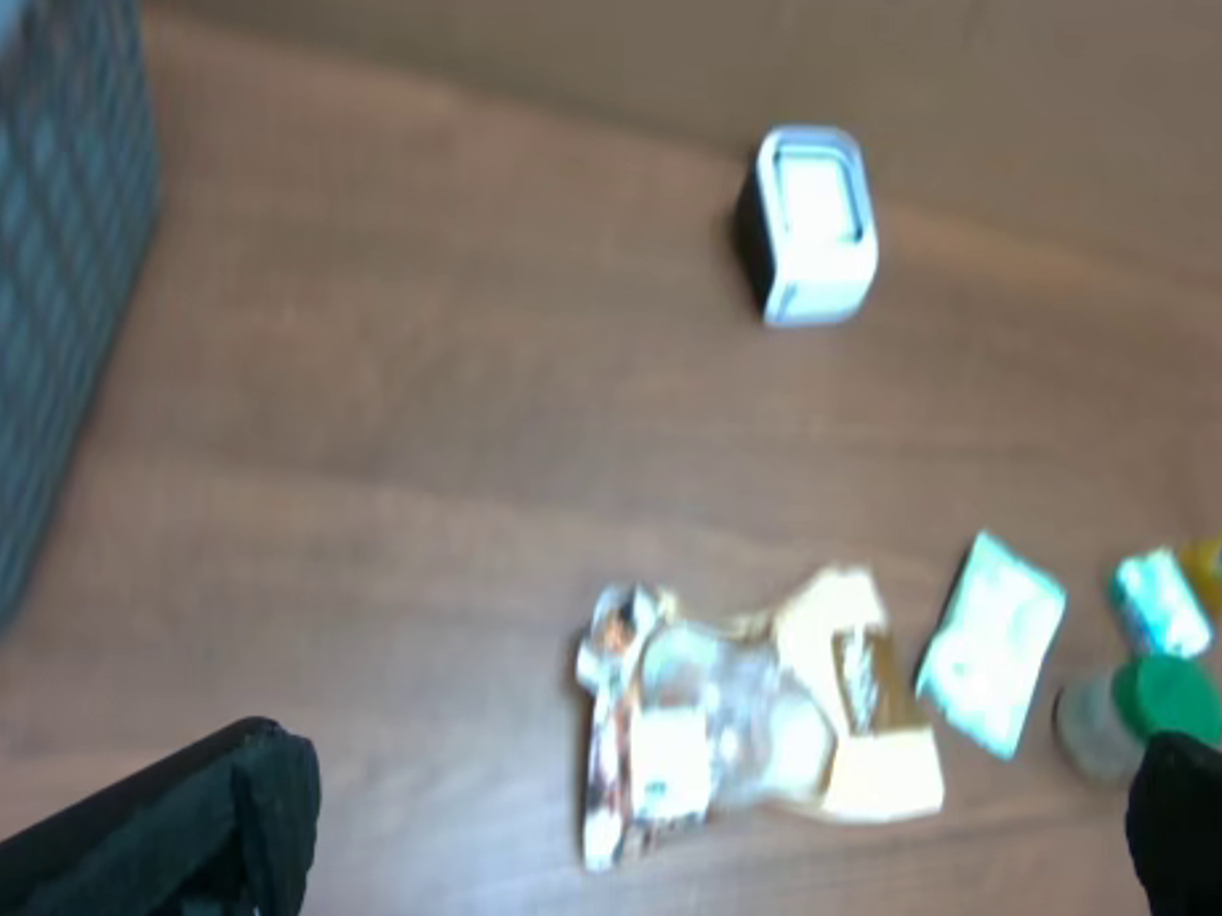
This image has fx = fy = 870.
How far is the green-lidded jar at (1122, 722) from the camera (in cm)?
54.9
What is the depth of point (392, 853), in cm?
44.2
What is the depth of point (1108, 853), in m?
0.565
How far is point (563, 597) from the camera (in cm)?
53.4
